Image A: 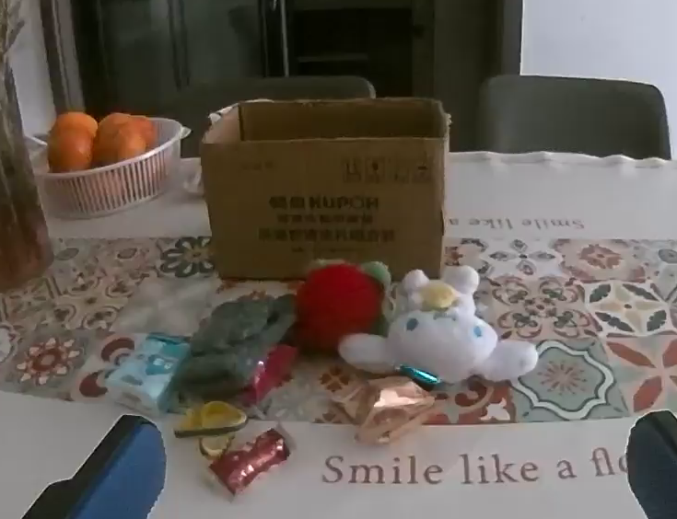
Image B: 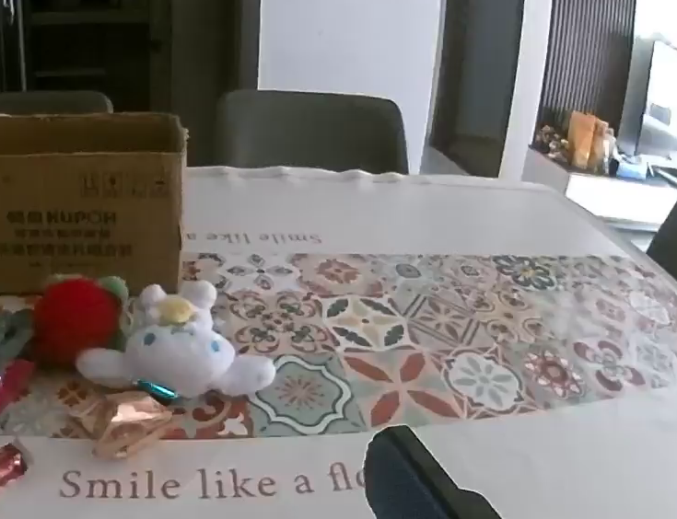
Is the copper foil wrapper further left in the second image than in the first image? yes
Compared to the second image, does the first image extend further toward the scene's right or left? left
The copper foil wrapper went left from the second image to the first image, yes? no
